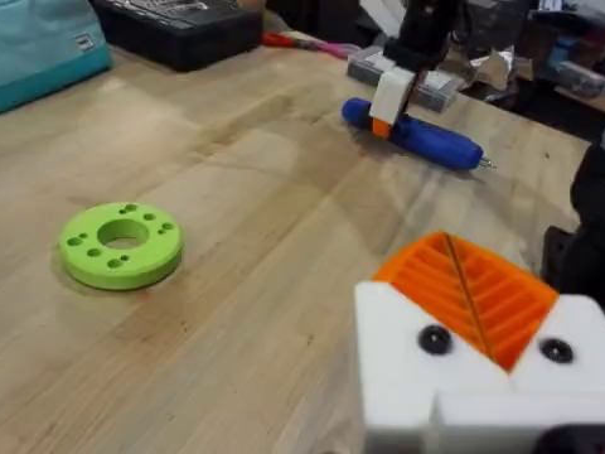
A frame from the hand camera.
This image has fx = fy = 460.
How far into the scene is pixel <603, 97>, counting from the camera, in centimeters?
154.4
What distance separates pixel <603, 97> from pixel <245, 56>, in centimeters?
138.1
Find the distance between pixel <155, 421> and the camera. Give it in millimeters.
280
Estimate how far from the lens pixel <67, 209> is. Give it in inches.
16.2
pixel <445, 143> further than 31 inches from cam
no
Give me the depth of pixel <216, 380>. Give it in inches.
12.1
